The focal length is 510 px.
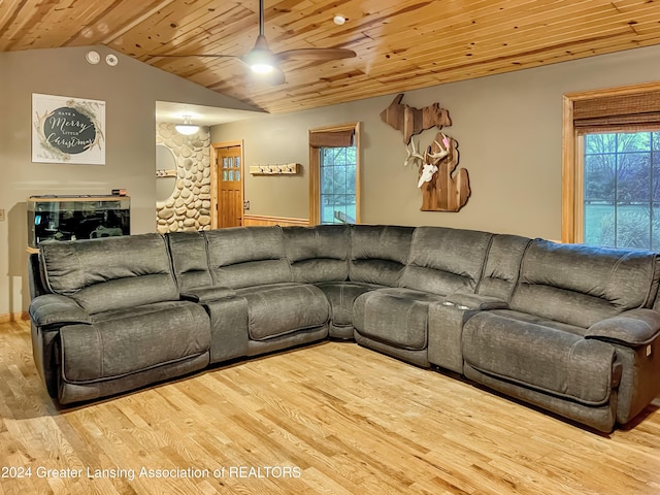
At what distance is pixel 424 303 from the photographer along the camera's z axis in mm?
3916

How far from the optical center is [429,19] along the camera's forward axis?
12.6ft

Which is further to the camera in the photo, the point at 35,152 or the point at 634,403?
the point at 35,152

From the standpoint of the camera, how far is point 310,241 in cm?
509

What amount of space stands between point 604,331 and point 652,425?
647 millimetres

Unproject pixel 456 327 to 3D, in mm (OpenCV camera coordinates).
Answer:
(893, 565, 3613)

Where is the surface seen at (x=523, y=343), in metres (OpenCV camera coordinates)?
(1.20, 0.60, 3.16)

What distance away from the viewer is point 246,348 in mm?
4008

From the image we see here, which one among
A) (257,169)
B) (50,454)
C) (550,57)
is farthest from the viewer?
(257,169)

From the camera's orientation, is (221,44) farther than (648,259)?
Yes

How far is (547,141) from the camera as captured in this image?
14.1ft

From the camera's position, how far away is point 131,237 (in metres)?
4.00

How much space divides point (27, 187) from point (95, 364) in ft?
9.74

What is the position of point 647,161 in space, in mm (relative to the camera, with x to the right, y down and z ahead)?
(2390, -649, 3854)

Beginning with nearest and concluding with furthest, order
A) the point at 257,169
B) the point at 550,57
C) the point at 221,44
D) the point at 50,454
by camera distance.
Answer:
the point at 50,454, the point at 550,57, the point at 221,44, the point at 257,169

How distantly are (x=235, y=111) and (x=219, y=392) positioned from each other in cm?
454

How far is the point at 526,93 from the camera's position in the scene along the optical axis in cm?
442

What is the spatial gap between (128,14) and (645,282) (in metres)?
4.59

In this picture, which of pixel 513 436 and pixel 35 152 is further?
pixel 35 152

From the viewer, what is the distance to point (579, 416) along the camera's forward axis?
2.90 m

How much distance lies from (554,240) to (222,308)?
2781 millimetres

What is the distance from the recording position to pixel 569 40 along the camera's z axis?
3.76 metres

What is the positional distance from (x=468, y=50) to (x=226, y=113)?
3.94 meters
